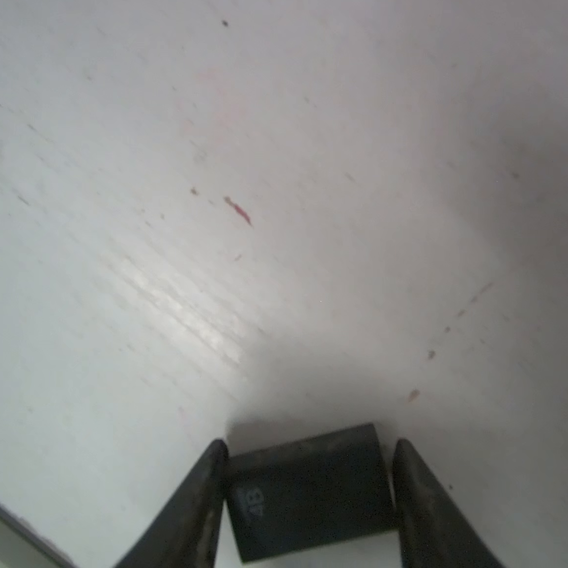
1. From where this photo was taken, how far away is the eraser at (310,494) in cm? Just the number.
8.3
